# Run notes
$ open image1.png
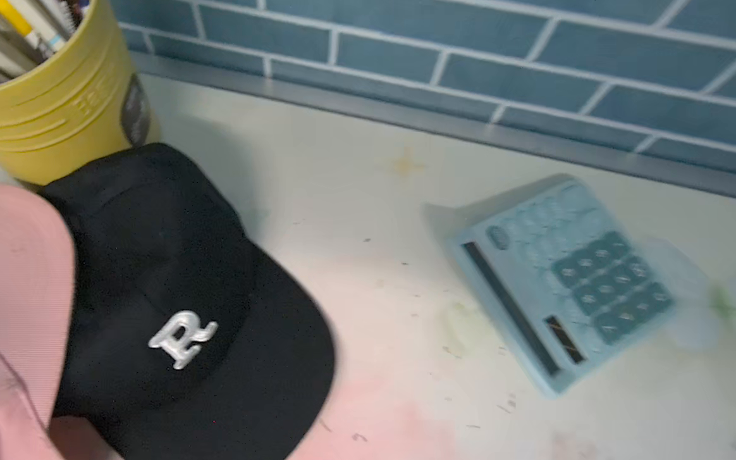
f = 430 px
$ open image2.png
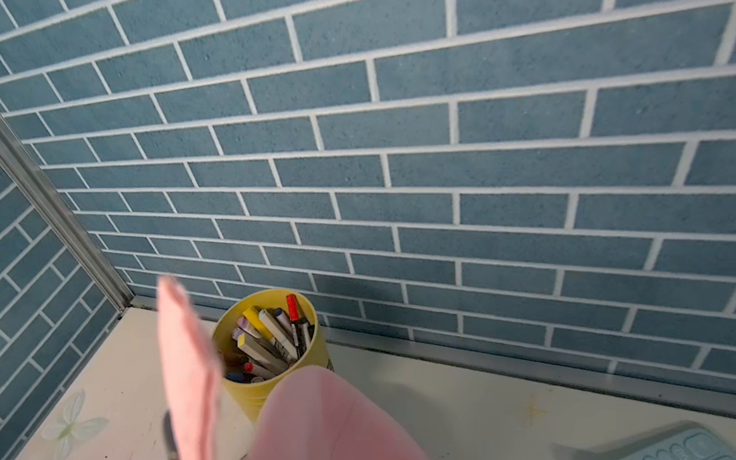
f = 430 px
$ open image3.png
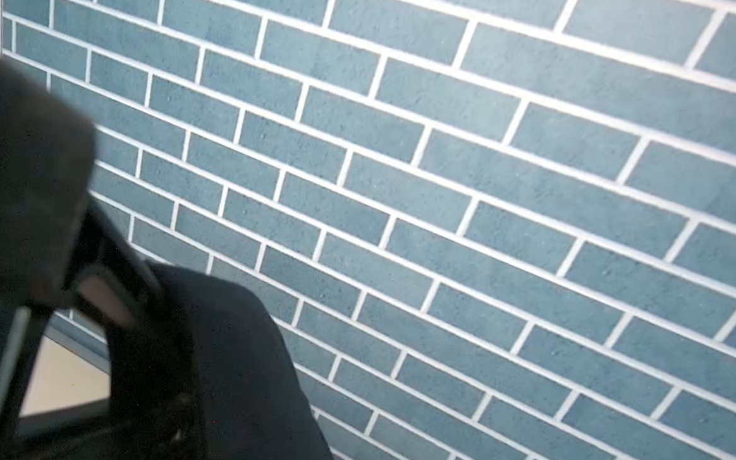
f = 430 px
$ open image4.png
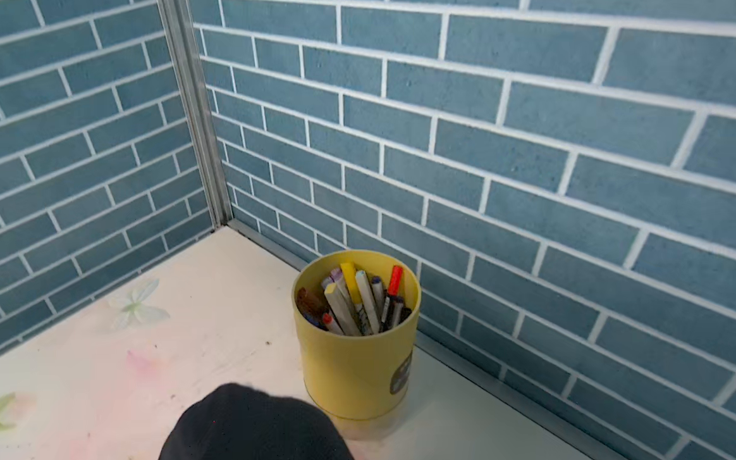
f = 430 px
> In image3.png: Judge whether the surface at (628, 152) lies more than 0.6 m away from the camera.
nope
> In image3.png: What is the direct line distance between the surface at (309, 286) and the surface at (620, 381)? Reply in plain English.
The distance from the surface at (309, 286) to the surface at (620, 381) is 0.308 m.
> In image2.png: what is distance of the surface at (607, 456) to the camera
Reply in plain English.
The surface at (607, 456) has a depth from the camera of 0.442 m.
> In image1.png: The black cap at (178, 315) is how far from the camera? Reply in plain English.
The camera is separated from the black cap at (178, 315) by 0.229 m.
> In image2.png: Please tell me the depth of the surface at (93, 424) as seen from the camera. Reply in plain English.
In camera coordinates, the surface at (93, 424) has a depth of 0.536 m.
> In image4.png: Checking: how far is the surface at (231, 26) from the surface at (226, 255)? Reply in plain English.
As the crow flies, the surface at (231, 26) to the surface at (226, 255) is 0.321 m.
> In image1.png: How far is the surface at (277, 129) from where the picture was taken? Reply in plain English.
From where the picture was taken, the surface at (277, 129) is about 0.395 m away.
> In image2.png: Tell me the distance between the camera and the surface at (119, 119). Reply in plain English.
The depth at the surface at (119, 119) is 0.487 m.
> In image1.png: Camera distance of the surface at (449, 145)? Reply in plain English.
The z-distance from the camera to the surface at (449, 145) is 0.415 m.
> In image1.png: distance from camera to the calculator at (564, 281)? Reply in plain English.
By my estimate, the calculator at (564, 281) is 0.347 m from the camera.
